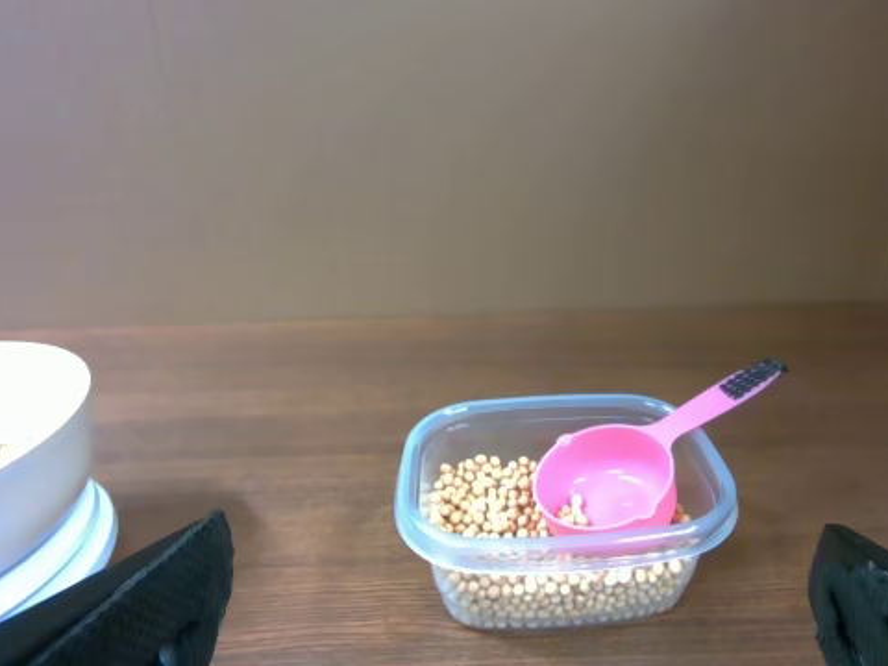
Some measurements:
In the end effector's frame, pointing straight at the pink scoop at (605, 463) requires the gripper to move down.
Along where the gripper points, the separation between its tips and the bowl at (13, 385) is 220 mm.
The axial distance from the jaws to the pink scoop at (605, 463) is 202 mm.
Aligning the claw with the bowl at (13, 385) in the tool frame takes 290 mm left and 96 mm down.
